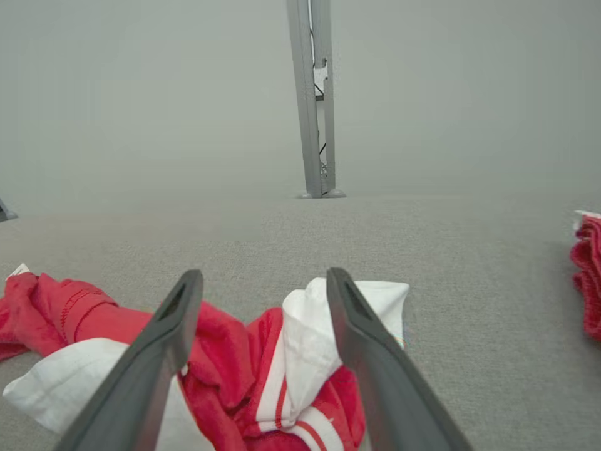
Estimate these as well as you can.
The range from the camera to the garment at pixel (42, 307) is 19.6 cm.
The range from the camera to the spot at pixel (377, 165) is 69.5 cm.
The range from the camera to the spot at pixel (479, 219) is 34.1 cm.
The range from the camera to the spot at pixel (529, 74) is 57.5 cm.
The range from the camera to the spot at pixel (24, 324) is 17.8 cm.
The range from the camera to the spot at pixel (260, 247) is 32.4 cm.
